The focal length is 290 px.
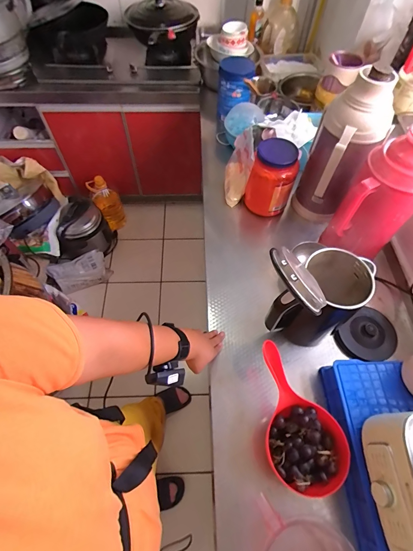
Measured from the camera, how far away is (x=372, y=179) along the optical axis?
59.2 cm

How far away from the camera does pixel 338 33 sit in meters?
1.18

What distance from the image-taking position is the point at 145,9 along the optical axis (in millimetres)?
1245

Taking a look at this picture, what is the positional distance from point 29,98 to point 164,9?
0.69 m

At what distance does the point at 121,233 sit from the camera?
176.4 centimetres

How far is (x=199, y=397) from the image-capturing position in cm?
126.4

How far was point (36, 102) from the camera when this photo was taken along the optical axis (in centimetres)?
128.4

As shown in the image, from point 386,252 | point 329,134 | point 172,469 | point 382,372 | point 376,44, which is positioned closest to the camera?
point 382,372

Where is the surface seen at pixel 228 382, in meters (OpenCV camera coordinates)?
(0.051, 0.245, 0.673)

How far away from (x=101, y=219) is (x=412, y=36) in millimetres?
1337

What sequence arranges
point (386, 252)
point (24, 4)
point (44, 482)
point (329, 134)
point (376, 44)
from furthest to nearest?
point (24, 4) → point (376, 44) → point (386, 252) → point (329, 134) → point (44, 482)

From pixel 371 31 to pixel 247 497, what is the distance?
1371 millimetres

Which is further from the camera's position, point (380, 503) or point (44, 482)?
point (380, 503)

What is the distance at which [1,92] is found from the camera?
121.4cm

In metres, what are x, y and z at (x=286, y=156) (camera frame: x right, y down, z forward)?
(0.213, -0.316, 0.781)

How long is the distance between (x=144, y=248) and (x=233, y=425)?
1.35 meters

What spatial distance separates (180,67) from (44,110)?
0.65 m

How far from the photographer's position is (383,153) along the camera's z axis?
0.60 m

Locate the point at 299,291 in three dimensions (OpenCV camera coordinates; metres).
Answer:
(0.135, 0.023, 0.428)

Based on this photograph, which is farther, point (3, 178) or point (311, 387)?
point (3, 178)

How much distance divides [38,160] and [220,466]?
1.59 m

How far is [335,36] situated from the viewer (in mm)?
1183

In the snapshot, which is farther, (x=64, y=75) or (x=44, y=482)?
(x=64, y=75)
